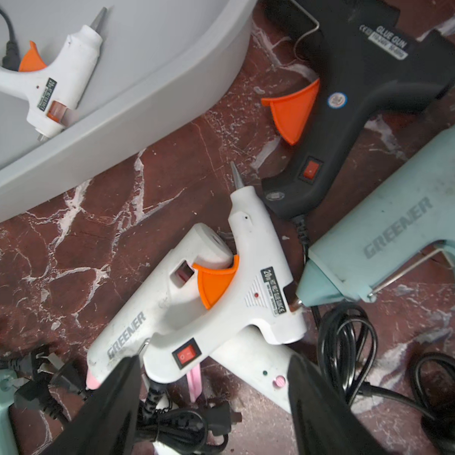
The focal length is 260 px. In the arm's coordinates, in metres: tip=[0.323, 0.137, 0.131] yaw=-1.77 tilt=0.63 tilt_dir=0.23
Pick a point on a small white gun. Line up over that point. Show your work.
Small white gun: at (240, 300)
Spot straight below the gripper: (246, 319)
Gap right in the image ~ -0.004 m
Gap up in the image ~ 0.011 m
Image right, in the arm's axes = (cos(yaw), sin(yaw)) = (cos(-1.77), sin(-1.77)) = (-0.198, -0.980)
Image up, in the arm's axes = (-sin(yaw), cos(yaw)) = (0.980, -0.198)
Move = gap right * image right + gap up * image up = -0.004 * (-0.198, -0.980) + 0.011 * (0.980, -0.198) = (0.012, 0.002) m
Goal = tip + move = (0.323, 0.137) + (0.012, 0.002) = (0.335, 0.139) m
Distance to move = sqrt(0.012**2 + 0.002**2) = 0.012 m
Lined up before the move (within 0.02 m)? 0.012 < 0.02, so yes
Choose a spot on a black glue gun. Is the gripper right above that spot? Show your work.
Black glue gun: at (362, 79)
Spot straight below the gripper: (246, 319)
Gap right in the image ~ 0.073 m
Gap up in the image ~ 0.143 m
Image right, in the arm's axes = (cos(yaw), sin(yaw)) = (cos(-1.77), sin(-1.77)) = (-0.198, -0.980)
Image up, in the arm's axes = (-sin(yaw), cos(yaw)) = (0.980, -0.198)
Move = gap right * image right + gap up * image up = 0.073 * (-0.198, -0.980) + 0.143 * (0.980, -0.198) = (0.126, -0.100) m
Goal = tip + move = (0.323, 0.137) + (0.126, -0.100) = (0.449, 0.037) m
Distance to move = sqrt(0.126**2 + (-0.100)**2) = 0.161 m
Lined up (within 0.02 m)? 0.161 >= 0.02, so no
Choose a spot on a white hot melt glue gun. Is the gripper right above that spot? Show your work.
White hot melt glue gun: at (39, 84)
Spot straight below the gripper: (246, 319)
Gap right in the image ~ -0.199 m
Gap up in the image ~ 0.187 m
Image right, in the arm's axes = (cos(yaw), sin(yaw)) = (cos(-1.77), sin(-1.77)) = (-0.198, -0.980)
Image up, in the arm's axes = (-sin(yaw), cos(yaw)) = (0.980, -0.198)
Move = gap right * image right + gap up * image up = -0.199 * (-0.198, -0.980) + 0.187 * (0.980, -0.198) = (0.223, 0.158) m
Goal = tip + move = (0.323, 0.137) + (0.223, 0.158) = (0.546, 0.295) m
Distance to move = sqrt(0.223**2 + 0.158**2) = 0.273 m
Lined up (within 0.02 m)? 0.273 >= 0.02, so no
